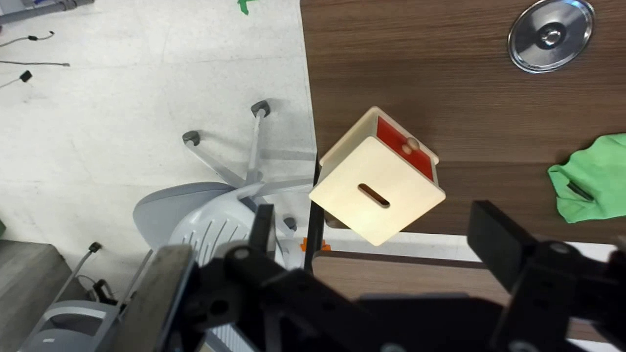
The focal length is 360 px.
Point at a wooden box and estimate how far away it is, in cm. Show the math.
Pixel: (377, 188)
Edges: (344, 225), (416, 139)
Apparent size = √((416 − 344)² + (225 − 139)²) = 112 px
Actual size ≈ 18.6 cm
Distance from the camera = focal length × actual size ÷ apparent size = 360 × 18.6 ÷ 112 = 59.8 cm
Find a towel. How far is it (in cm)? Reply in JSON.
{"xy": [599, 178], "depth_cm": 57.0}
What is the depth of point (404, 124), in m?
0.608
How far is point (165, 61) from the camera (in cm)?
150.5
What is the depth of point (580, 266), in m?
0.110
